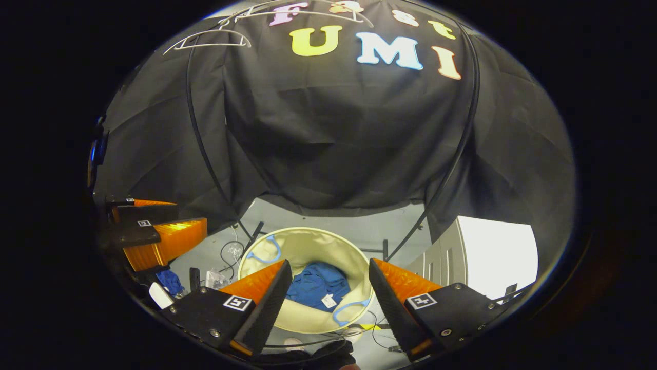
**Is the point at 348,73 more distant from the camera than 10 inches?**
Yes

**Given the point at 296,140 and the point at 218,230, return the one farther from the camera.**
The point at 218,230

**I wonder if the point at 398,123 is further away from the camera than the point at 351,178.**
No

**Where along the depth axis is the point at 332,125, counting from the camera?**
33.6 inches

